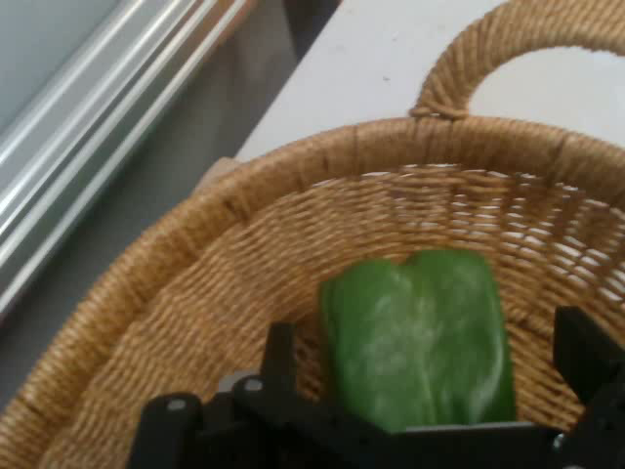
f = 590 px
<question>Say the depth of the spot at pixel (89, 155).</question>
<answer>~33.3 centimeters.</answer>
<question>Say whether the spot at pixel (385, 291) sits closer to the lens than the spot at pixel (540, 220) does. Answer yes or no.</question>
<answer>Yes.</answer>
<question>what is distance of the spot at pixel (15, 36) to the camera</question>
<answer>~34.6 centimeters.</answer>
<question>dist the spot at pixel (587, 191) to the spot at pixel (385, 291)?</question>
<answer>~9.2 centimeters.</answer>
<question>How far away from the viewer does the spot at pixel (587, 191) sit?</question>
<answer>~22.8 centimeters.</answer>
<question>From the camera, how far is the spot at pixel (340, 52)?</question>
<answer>~35.3 centimeters.</answer>
